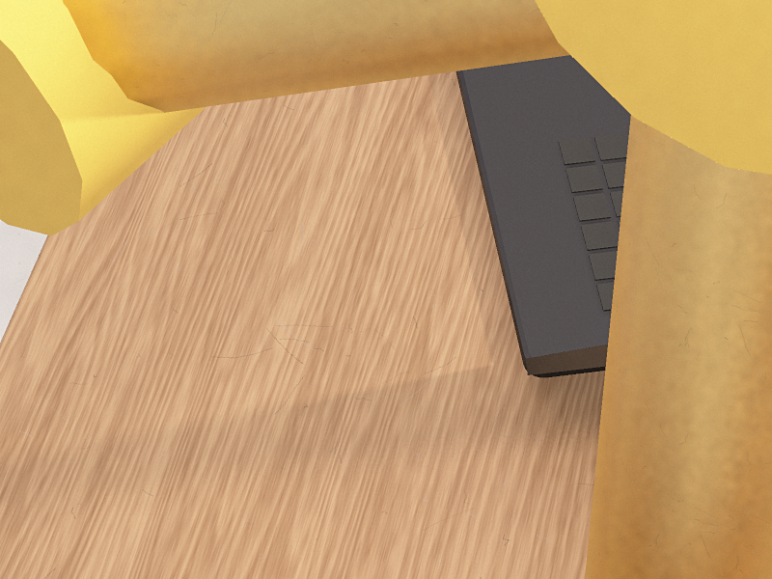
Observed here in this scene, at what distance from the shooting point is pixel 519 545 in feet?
2.961

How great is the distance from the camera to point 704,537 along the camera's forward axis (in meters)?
0.564

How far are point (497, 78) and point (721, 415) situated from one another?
56.5cm

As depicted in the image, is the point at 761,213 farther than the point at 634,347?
No

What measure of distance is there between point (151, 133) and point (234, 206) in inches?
16.74

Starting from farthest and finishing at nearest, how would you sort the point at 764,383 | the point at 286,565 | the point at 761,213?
the point at 286,565, the point at 764,383, the point at 761,213

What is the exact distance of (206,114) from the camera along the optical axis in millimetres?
1065

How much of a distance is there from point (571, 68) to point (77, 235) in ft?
0.909

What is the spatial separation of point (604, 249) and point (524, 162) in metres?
0.069

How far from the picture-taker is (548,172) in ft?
3.356

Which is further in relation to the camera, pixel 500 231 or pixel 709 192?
pixel 500 231

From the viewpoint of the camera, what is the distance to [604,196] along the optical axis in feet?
3.319

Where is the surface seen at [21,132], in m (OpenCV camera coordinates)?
(-0.106, -0.046, 0.583)

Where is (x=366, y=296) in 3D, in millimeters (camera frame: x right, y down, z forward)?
(-10, 4, 990)

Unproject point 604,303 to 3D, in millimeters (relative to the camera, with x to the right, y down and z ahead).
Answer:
(106, 7, 970)

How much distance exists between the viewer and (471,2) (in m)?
0.460

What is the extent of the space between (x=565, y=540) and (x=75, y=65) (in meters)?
0.418

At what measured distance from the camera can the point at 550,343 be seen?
3.139 feet

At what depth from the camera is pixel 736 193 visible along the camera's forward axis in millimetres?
454

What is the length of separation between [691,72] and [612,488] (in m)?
0.203

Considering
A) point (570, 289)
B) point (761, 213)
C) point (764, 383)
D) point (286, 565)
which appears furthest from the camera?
point (570, 289)

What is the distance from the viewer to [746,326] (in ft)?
1.599

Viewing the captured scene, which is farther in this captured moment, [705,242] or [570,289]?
[570,289]
